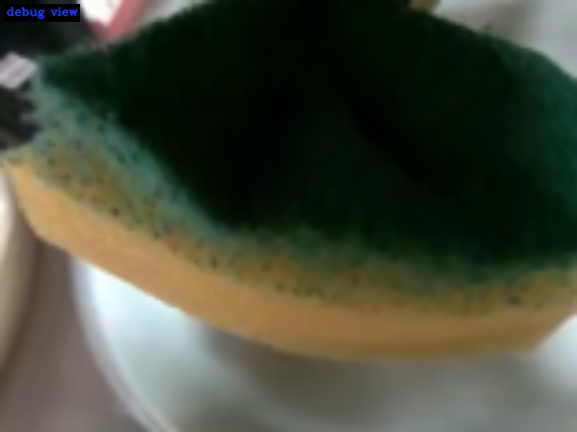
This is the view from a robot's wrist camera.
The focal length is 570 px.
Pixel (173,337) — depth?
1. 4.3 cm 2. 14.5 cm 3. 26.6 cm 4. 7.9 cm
2. 14.5 cm
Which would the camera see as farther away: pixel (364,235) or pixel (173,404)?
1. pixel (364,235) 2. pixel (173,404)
2. pixel (173,404)
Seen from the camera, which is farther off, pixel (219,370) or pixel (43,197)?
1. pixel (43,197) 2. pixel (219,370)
2. pixel (219,370)
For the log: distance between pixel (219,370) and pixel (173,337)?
2.0 cm
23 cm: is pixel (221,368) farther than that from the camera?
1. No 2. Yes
1. No
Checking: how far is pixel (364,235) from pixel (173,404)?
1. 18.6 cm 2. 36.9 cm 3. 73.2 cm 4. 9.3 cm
4. 9.3 cm
